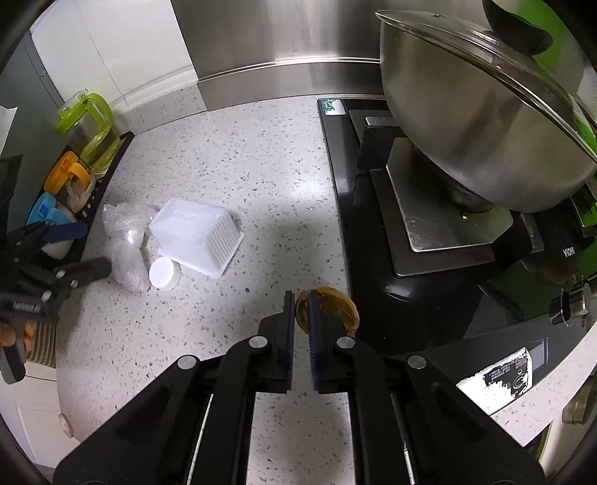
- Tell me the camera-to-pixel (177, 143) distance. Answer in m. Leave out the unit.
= 0.293
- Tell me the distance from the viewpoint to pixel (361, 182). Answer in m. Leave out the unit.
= 0.217
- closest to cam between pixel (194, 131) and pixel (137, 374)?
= pixel (137, 374)
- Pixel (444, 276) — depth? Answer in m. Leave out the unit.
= 0.166
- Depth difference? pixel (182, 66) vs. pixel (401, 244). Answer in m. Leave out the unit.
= 0.065
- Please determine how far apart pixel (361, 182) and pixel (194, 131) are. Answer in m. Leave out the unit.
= 0.262
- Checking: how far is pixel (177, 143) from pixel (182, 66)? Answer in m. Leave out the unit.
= 0.131
